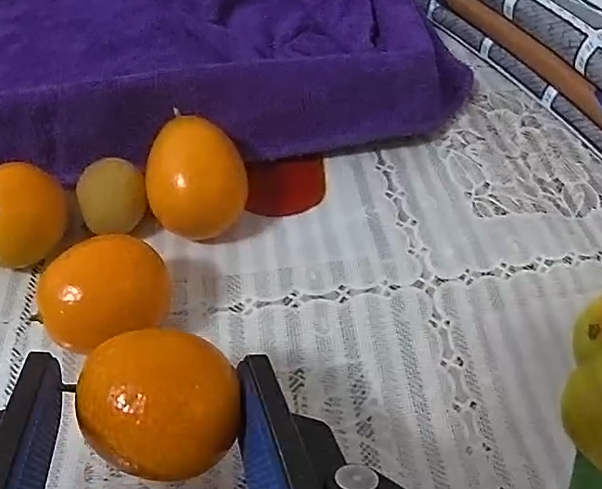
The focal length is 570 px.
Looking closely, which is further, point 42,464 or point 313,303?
point 313,303

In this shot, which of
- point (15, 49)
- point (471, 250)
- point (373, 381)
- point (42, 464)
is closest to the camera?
point (42, 464)

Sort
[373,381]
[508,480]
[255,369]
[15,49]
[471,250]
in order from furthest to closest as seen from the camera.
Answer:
[15,49] > [471,250] > [373,381] > [508,480] > [255,369]

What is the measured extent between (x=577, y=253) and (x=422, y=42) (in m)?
0.09

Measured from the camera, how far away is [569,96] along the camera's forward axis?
218 mm

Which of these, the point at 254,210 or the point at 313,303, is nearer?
the point at 313,303

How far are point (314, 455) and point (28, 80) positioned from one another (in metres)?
0.23

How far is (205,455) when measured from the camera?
0.324 ft

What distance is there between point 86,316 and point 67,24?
217 millimetres

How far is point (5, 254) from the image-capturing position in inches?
6.21

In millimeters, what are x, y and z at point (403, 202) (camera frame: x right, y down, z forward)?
(36, -14, 195)

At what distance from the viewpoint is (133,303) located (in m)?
0.14

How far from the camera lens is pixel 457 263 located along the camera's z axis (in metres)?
0.18

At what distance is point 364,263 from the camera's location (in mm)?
177

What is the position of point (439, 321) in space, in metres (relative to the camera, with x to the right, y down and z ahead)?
(0.041, 0.022, 0.163)

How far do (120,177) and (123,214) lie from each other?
12 mm

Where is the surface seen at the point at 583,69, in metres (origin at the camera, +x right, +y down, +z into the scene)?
(0.118, -0.066, 0.203)

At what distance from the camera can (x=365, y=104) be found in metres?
0.20

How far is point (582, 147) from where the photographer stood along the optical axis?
21.8 centimetres

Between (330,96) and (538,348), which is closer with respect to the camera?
(538,348)

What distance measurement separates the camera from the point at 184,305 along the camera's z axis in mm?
165

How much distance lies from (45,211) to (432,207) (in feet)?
0.42

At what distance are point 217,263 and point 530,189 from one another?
0.387 feet
